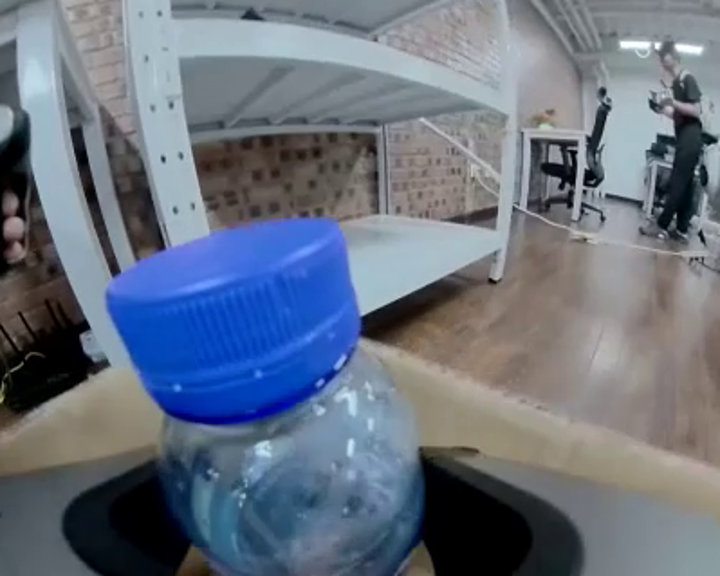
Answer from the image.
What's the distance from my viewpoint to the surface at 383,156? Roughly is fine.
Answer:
127 cm.
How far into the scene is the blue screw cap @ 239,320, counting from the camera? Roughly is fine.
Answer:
5 cm.
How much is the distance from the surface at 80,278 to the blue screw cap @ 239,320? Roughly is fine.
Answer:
39 cm.
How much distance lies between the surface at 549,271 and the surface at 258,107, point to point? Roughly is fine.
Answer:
123 cm.
